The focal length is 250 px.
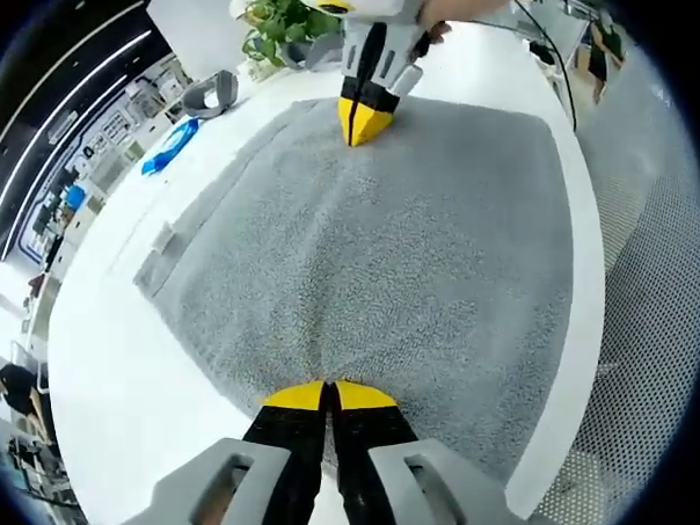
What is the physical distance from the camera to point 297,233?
17.8 cm

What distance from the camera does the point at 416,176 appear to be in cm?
17.9

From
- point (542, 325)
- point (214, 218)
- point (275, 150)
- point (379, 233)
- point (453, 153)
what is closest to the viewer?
point (542, 325)

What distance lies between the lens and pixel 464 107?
224 mm

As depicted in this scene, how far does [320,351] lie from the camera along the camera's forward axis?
12.8 centimetres

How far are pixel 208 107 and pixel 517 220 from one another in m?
0.728

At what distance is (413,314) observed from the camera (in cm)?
12.6

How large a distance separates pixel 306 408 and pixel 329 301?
2.79 inches

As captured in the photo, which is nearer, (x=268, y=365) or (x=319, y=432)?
(x=319, y=432)

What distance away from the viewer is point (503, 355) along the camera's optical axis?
105 mm

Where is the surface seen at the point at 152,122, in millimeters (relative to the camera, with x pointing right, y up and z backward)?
(-1977, 1463, -1556)

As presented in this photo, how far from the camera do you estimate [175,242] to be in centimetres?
22.6

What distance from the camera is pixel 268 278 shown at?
0.536ft

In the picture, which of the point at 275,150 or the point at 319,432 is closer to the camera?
the point at 319,432

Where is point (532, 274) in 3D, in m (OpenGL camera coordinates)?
(0.114, -0.006, -0.121)

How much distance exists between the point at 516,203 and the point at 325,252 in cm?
14.5

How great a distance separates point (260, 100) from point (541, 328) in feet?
1.895
